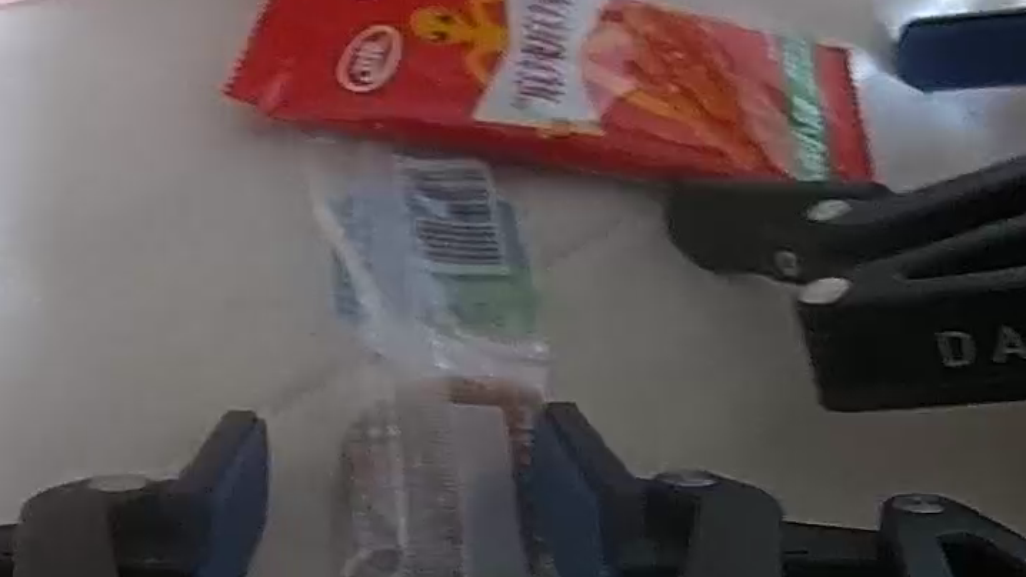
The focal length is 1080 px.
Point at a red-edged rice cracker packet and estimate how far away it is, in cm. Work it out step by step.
Position in the image: (412, 52)
Edges: (255, 24), (861, 126)
Size in the image = sqrt((861 - 255)^2 + (126 - 24)^2) = 615 px
Real size ≈ 14.2 cm
Depth = focal length * real size / size in the image = 1080 * 14.2 / 615 = 24.9 cm
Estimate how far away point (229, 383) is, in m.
0.187
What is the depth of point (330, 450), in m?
0.179
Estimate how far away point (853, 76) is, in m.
0.250
